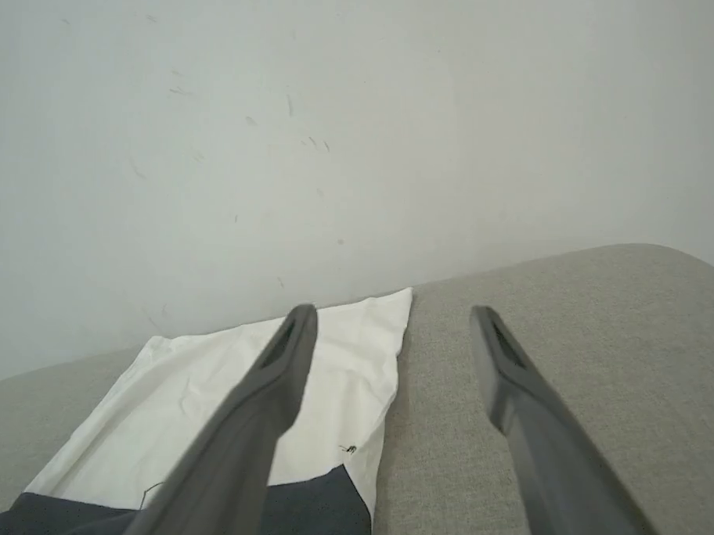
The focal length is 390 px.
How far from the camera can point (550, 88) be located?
1.750 feet

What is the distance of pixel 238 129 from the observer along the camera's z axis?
1.985ft

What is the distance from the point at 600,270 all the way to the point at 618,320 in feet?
0.37

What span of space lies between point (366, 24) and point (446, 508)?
57.1cm

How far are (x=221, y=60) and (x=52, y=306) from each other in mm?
565

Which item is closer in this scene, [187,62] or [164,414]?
[164,414]

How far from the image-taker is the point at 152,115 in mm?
611

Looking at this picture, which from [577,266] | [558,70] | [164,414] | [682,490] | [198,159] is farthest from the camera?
[198,159]

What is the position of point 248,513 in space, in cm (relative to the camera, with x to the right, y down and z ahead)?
(-1.9, 4.4, 7.0)

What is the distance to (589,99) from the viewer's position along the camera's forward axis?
0.53 m

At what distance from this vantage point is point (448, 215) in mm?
622

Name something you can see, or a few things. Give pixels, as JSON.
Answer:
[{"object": "garment", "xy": [210, 402]}]

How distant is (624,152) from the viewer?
554 millimetres

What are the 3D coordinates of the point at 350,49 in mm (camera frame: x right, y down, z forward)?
(-10, -308, 545)

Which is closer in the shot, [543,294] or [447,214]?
[543,294]

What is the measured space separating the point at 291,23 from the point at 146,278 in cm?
49.2

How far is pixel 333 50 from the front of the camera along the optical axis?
0.55 meters

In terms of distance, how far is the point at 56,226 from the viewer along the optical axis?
0.70 metres
